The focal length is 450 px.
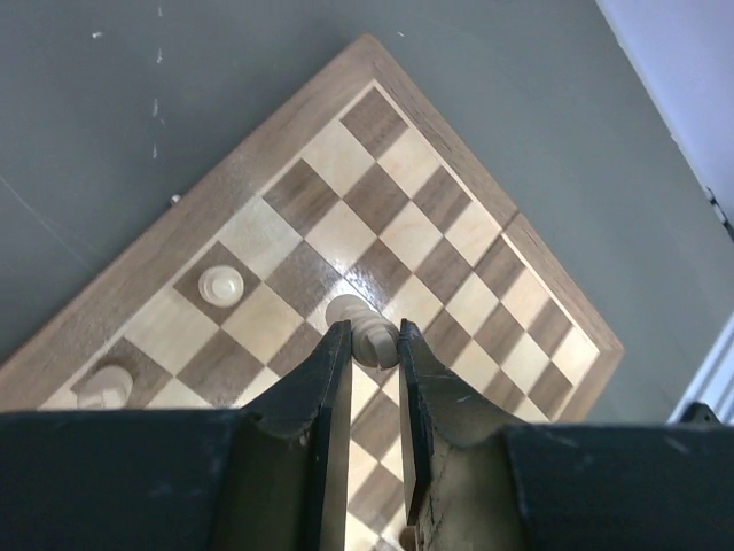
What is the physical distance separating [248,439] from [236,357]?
193mm

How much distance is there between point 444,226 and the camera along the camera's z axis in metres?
0.270

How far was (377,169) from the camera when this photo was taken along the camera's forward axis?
25.3 centimetres

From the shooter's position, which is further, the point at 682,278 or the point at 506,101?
the point at 682,278

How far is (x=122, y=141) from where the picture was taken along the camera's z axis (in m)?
0.225

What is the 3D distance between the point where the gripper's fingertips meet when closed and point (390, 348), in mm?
14

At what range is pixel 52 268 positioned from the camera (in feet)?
0.698

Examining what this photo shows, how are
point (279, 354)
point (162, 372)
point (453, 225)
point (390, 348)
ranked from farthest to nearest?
point (453, 225) > point (279, 354) > point (162, 372) > point (390, 348)

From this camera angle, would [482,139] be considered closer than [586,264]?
Yes

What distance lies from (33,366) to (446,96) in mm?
275

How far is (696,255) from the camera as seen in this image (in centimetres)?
40.6

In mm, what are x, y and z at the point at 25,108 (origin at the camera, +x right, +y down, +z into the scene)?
(-164, -79, 209)

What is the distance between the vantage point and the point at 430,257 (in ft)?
0.872

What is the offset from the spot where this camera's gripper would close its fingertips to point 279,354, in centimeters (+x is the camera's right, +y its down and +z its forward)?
(-4.9, 2.1, 8.1)

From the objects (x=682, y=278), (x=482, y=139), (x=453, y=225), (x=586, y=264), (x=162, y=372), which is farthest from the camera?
(x=682, y=278)

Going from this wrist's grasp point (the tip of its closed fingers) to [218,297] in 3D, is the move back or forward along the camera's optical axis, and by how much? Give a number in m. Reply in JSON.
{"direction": "forward", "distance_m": 0.065}

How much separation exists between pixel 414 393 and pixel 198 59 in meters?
0.230

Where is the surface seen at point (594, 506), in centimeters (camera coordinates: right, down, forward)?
(1.5, 1.6, 3.0)

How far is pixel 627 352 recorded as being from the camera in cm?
36.9

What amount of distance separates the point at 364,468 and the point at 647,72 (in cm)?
39.7

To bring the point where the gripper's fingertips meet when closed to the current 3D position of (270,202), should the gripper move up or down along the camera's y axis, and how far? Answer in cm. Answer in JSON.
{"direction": "up", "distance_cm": 5.7}

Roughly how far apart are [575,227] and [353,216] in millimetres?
194

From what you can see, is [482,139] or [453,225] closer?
[453,225]

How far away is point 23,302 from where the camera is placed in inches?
8.20

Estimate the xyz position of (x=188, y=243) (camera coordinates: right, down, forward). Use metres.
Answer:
(-0.088, -0.015, 0.214)

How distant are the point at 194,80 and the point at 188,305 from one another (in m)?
0.122

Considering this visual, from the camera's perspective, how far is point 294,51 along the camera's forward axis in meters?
0.260
